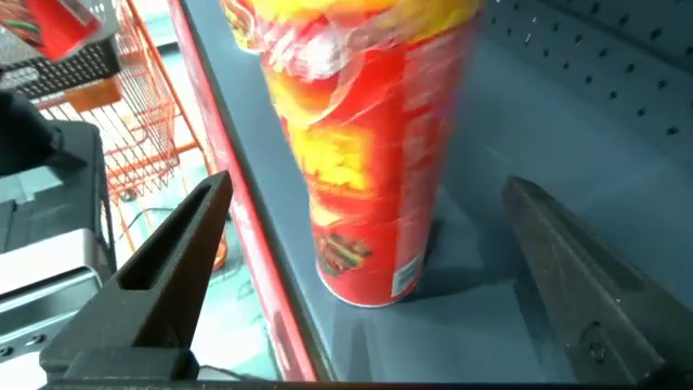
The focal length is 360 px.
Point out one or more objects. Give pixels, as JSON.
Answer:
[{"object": "orange wire cart", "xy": [142, 119]}, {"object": "can", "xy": [373, 163]}]

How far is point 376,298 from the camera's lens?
0.677 ft

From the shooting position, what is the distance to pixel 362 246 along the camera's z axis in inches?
6.68

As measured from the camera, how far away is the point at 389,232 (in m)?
0.162

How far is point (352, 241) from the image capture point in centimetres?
16.9
